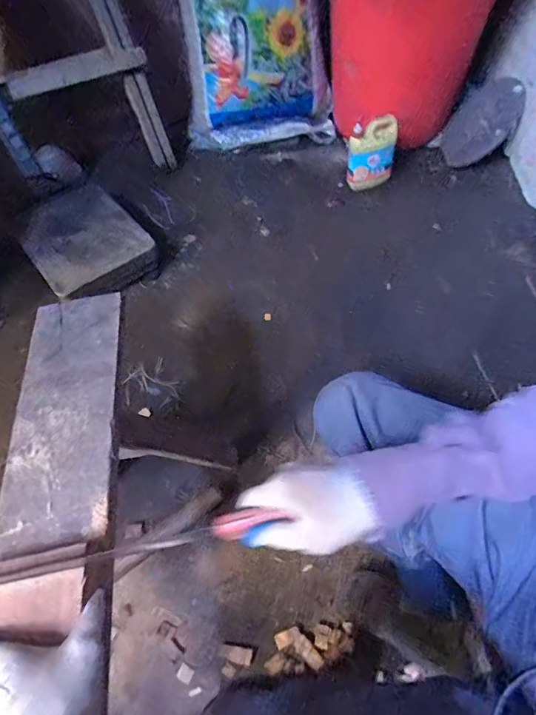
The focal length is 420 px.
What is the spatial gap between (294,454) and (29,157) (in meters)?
1.23

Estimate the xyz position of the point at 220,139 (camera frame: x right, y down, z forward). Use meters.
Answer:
(-0.181, -0.840, 1.624)

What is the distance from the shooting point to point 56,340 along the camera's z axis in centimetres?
61.1

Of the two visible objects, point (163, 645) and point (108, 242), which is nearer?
point (163, 645)

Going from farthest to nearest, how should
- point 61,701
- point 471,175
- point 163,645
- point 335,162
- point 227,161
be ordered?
point 227,161 → point 335,162 → point 471,175 → point 163,645 → point 61,701

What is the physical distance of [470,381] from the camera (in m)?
1.08

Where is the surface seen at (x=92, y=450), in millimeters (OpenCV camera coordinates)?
(-216, 114, 519)

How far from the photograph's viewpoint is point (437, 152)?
1389 millimetres

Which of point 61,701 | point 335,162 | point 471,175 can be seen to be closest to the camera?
point 61,701

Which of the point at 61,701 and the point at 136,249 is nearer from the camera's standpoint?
the point at 61,701

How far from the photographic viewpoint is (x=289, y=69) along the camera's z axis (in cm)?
150.5

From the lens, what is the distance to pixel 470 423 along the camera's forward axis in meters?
0.37

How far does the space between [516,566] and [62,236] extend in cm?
129.7

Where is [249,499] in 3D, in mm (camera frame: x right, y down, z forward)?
(-17, 133, 394)

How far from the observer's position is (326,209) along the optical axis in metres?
1.53

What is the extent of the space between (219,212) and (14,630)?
5.129 feet

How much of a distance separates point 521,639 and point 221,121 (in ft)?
5.58

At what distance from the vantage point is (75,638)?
0.37 meters

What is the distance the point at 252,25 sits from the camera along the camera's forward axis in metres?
1.39

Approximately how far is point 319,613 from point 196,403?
530 millimetres

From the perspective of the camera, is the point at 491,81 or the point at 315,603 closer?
the point at 315,603

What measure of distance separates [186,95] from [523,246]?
1.27 meters

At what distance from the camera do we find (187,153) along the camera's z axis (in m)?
1.65
